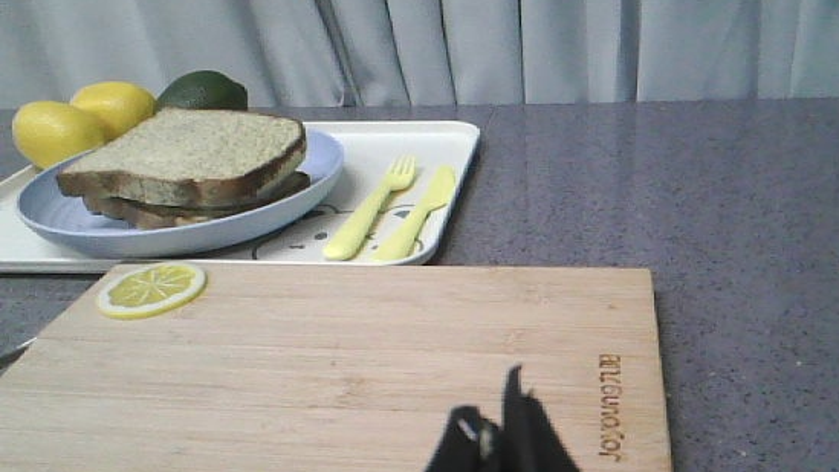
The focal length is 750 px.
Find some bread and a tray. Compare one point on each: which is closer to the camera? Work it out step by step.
Bread: pixel (188, 158), depth: about 50.6 cm
Tray: pixel (372, 142), depth: about 68.5 cm
Compare the depths: 50.6 < 68.5
Closer: bread
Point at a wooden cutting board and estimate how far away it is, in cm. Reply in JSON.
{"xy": [208, 455], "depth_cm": 32.0}
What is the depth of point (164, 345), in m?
0.394
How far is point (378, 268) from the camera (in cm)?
45.3
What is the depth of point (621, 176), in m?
0.597
